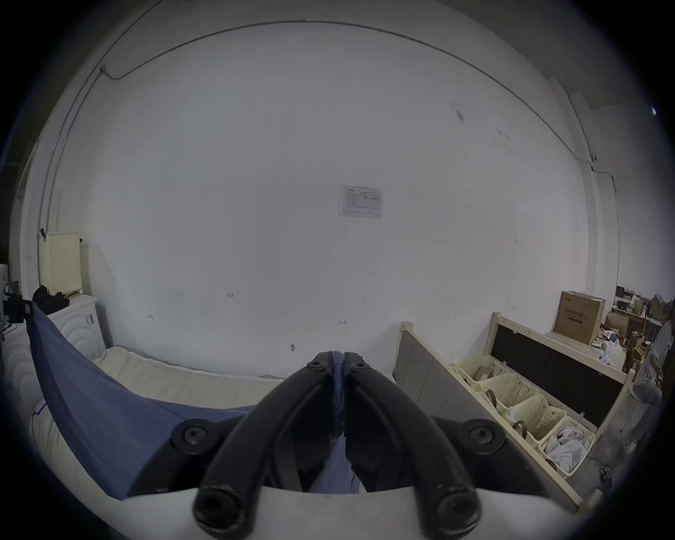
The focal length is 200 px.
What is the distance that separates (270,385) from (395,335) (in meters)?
0.752

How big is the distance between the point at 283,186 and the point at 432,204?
0.826 m

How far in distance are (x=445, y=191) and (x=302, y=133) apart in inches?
34.93

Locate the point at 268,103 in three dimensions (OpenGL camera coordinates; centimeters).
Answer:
(-38.7, 94.0, -82.5)

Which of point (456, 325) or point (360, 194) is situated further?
point (456, 325)

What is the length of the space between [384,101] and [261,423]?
4.636 ft

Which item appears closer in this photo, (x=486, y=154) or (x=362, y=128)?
(x=362, y=128)

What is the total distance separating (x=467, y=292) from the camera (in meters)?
1.139

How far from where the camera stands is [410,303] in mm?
1083

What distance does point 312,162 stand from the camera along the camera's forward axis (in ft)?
3.007

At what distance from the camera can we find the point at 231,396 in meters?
0.753

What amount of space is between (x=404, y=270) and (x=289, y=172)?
79.6 cm

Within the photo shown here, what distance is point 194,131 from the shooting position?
2.538 feet

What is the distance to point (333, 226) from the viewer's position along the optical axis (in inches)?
38.33

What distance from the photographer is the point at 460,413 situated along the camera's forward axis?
17.44 inches

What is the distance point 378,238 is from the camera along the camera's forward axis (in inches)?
39.86

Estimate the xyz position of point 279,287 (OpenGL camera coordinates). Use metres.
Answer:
(-0.290, -0.087, -0.973)

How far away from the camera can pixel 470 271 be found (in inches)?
44.28

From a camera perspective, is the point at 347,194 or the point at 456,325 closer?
the point at 347,194

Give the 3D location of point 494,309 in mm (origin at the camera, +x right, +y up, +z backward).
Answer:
(1202, -300, -1208)

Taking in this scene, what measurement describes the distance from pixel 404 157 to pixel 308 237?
27.83 inches
